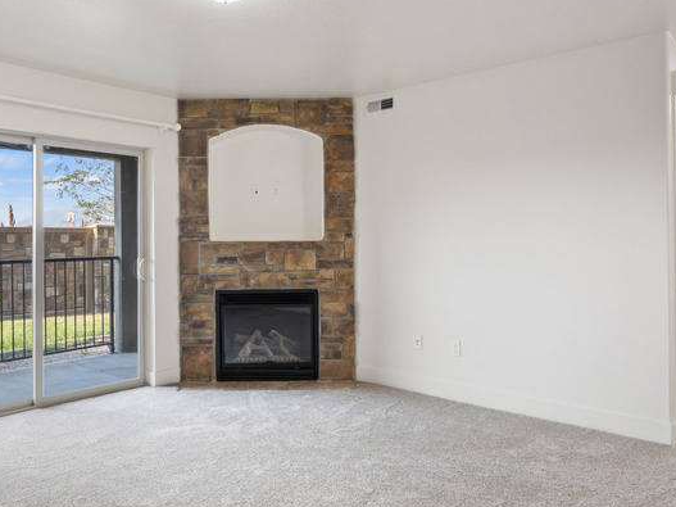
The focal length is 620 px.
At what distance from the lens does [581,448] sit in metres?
3.70

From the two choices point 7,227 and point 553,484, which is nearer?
point 553,484

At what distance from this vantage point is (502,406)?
450cm

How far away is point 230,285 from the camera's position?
5.09m

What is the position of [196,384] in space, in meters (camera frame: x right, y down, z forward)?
(-1.18, 1.07, 4.97)

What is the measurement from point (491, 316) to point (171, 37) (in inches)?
113

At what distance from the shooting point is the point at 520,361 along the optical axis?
4432 mm

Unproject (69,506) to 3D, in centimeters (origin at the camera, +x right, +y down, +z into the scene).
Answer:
(-122, 114, 267)

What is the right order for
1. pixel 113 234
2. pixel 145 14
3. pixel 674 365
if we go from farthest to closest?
pixel 113 234
pixel 674 365
pixel 145 14

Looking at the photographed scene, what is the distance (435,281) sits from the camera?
192 inches

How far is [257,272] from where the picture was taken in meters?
5.13

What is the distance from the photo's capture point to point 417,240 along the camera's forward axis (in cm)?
496

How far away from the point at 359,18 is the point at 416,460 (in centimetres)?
241

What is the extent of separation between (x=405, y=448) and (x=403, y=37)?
2395 millimetres

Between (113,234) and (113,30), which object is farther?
(113,234)

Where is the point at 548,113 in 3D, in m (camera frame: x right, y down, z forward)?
(1.35, -0.92, 4.23)

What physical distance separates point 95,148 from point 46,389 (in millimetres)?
1867

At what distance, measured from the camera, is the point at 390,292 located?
5.15 metres

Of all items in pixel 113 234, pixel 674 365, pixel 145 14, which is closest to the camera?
pixel 145 14

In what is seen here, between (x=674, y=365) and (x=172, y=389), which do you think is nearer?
(x=674, y=365)

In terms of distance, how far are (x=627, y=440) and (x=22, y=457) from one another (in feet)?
11.4

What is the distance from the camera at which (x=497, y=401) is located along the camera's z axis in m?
4.53

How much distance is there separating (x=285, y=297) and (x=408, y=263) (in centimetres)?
106
